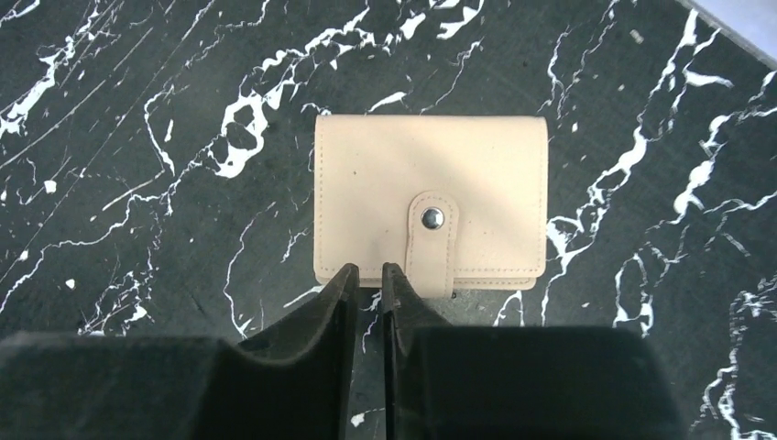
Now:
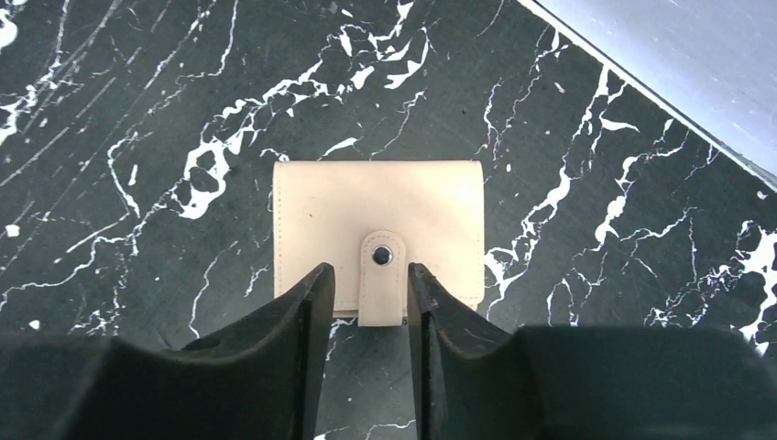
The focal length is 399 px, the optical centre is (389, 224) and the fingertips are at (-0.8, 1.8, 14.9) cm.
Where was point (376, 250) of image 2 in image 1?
[426, 213]
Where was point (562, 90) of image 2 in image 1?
[639, 39]
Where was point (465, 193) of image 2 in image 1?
[526, 153]
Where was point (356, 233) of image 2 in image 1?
[404, 193]
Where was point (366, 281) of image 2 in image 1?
[415, 247]
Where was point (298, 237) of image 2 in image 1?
[340, 198]
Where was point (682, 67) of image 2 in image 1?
out of view
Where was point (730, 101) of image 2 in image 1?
out of view
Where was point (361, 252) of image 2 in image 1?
[409, 215]
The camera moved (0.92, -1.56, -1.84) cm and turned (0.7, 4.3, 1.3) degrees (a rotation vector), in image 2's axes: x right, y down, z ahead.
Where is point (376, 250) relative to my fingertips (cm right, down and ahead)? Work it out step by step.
Same point in image 1: (426, 213)
Lens distortion: small
With the camera's turn undone = (426, 213) rotated by (-0.7, -4.3, -1.3) degrees = (396, 217)
Shift in y = 217 - 250 = -33 px
Pixels from centre = 217 - 224 = -7 px
Depth = (focal length · move down - pixels from centre · move ahead) / shift = (399 · (-1.56) - (-7) · (-1.84)) / (-33) = (-622.44 - 12.88) / (-33) = -635.32 / (-33) = 19.3 cm
Right of the camera = (x - centre x) · depth / focal length = (376 - 389) · 19.3 / 399 = -0.6 cm
Down from the camera = (y - centre y) · depth / focal length = (250 - 224) · 19.3 / 399 = 1.3 cm
Offset = (right, down, depth) - fingertips = (-0.6, 1.3, 19.3) - (-0.8, 1.8, 14.9) = (0.2, -0.5, 4.4) cm
Between the fingers? no
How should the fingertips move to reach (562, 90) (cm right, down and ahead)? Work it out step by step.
Same point in image 1: (639, 39)
Lens distortion: small
With the camera's turn undone = (639, 39) rotated by (-0.7, -4.3, -1.3) degrees = (594, 47)
Shift in y = 47 - 90 = -43 px
Pixels from centre = 47 - 224 = -177 px
Depth = (focal length · move down - pixels from centre · move ahead) / shift = (399 · (-1.56) - (-177) · (-1.84)) / (-43) = (-622.44 - 325.68) / (-43) = -948.12 / (-43) = 22.0 cm
Right of the camera = (x - centre x) · depth / focal length = (562 - 389) · 22.0 / 399 = 9.5 cm
Down from the camera = (y - centre y) · depth / focal length = (90 - 224) · 22.0 / 399 = -7.4 cm
Offset = (right, down, depth) - fingertips = (9.5, -7.4, 22.0) - (-0.8, 1.8, 14.9) = (10.3, -9.2, 7.1) cm
Between the fingers? no
